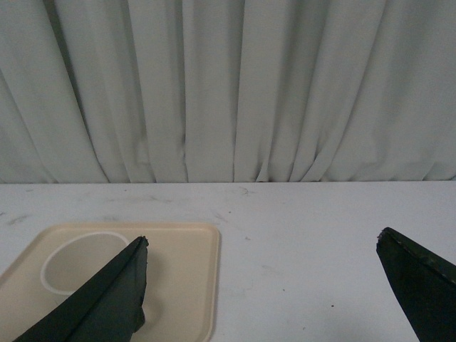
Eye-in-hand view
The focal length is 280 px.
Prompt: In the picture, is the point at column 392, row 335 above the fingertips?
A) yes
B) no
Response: B) no

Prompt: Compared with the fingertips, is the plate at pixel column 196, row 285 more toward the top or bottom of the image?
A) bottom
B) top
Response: A) bottom

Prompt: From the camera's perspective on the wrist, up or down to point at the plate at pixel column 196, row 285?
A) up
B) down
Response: B) down

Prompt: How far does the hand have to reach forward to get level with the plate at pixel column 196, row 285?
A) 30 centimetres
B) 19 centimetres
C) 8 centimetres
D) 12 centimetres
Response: B) 19 centimetres

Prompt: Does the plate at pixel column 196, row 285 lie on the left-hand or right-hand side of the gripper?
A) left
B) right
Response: A) left

